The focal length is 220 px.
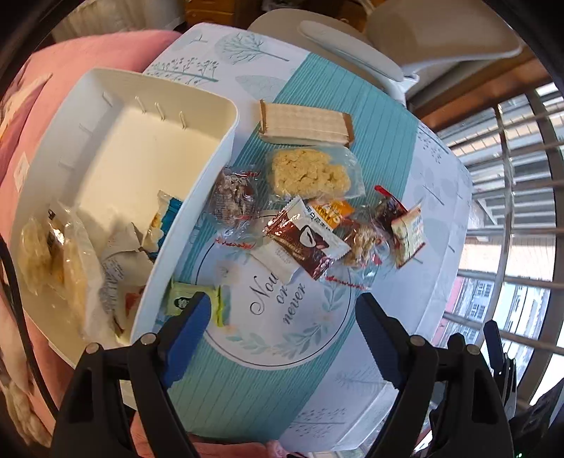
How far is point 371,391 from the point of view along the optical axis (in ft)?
0.921

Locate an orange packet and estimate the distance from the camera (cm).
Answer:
(329, 213), 24.5 cm

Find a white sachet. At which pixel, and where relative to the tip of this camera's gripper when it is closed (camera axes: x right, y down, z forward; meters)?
(276, 260), offset (-0.004, -0.011, 0.103)

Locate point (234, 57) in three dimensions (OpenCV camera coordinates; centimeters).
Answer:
(-7.2, -28.0, 24.4)

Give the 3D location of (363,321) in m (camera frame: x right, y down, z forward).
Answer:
(0.042, 0.042, 0.099)

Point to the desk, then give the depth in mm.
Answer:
(380, 141), 283 mm

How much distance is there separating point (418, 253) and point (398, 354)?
28.7cm

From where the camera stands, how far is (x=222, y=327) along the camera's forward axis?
0.784 feet

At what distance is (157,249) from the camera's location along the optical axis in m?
0.206

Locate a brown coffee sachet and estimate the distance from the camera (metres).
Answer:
(306, 243), 0.222 metres

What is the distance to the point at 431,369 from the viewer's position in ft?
0.174

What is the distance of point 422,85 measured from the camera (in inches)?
23.48

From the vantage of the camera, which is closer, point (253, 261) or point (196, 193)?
point (196, 193)

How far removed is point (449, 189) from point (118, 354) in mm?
483

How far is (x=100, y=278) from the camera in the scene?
14.5 cm

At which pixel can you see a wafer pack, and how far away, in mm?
[305,123], 246 mm

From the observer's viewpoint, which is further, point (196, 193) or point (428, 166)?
point (428, 166)

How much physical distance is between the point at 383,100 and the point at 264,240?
0.311m

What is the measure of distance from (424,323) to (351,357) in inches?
6.10

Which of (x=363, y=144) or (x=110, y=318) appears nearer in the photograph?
(x=110, y=318)

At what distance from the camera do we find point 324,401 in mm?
264

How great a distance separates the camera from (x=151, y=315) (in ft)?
0.601
